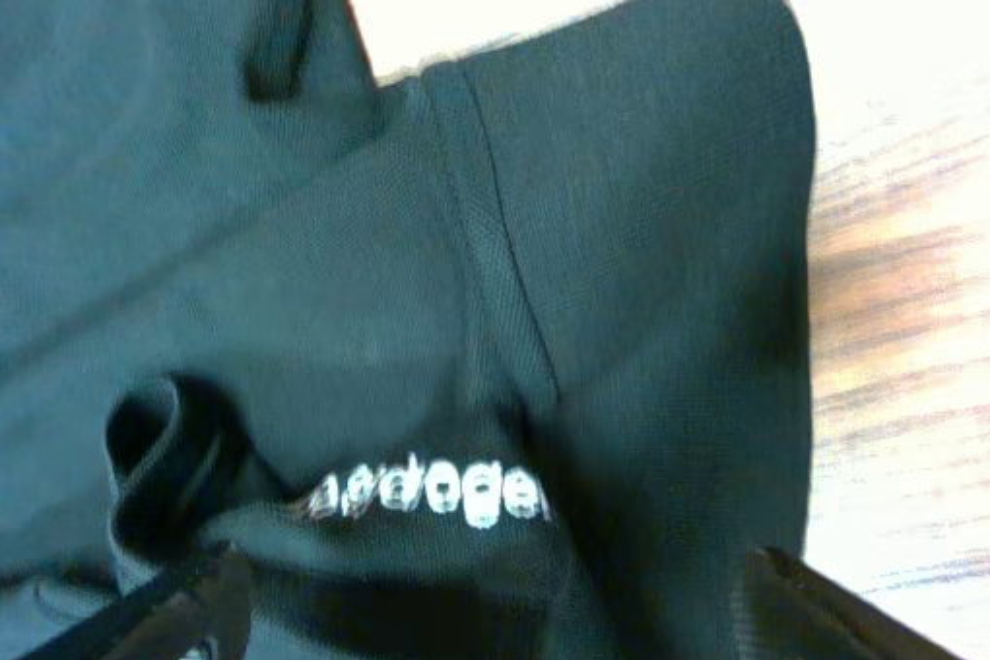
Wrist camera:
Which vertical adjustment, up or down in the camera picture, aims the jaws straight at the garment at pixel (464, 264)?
Up.

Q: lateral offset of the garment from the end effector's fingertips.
Left 0.6cm.

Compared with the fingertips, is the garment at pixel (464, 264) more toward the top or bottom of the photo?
Top.

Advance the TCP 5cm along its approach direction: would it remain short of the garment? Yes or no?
Yes.

